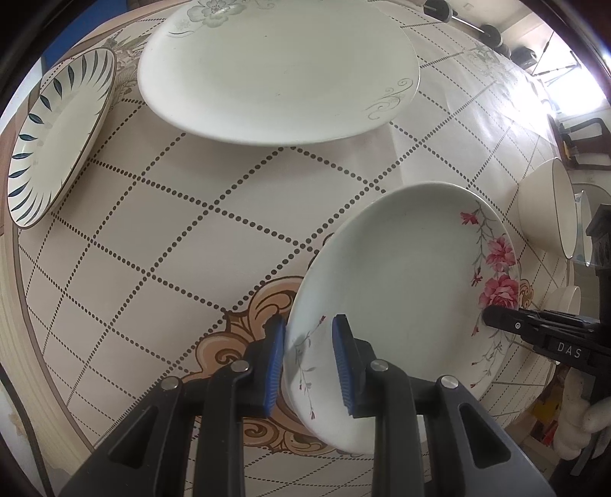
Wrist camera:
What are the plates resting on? A table with a patterned covering.
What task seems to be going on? A gripper seems to be picking up or placing a plate with pink flowers.
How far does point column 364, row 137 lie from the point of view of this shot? 0.144 m.
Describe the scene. A wrist or gripper camera looks down at a table with a cream covering patterned with dotted diamonds and brown scrolls. A dark gripper is at a white plate with pink flowers, with another pale plate and a small oval dish with blue marks nearby. White cup- or bowl-like items stand near the right edge, and a second gripper reaches in from that side.
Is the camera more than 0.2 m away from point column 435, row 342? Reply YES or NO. NO.
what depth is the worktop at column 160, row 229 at 0.129 m.
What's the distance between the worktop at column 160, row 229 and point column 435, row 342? 0.213 m.
